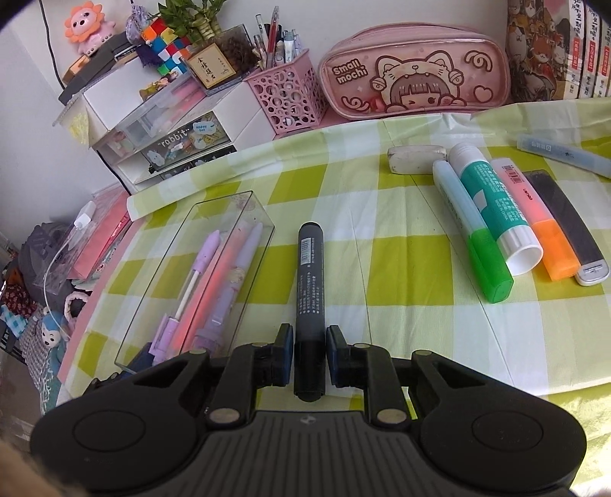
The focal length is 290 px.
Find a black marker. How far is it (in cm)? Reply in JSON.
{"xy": [310, 268], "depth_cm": 18.6}
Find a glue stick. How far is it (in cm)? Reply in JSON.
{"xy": [497, 207], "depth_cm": 14.6}
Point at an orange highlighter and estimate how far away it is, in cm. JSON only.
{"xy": [539, 226], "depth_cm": 13.7}
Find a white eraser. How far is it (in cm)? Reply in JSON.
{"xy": [416, 159], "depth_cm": 21.4}
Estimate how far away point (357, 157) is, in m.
0.272
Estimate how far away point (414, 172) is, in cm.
22.5
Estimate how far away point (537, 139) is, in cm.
17.7
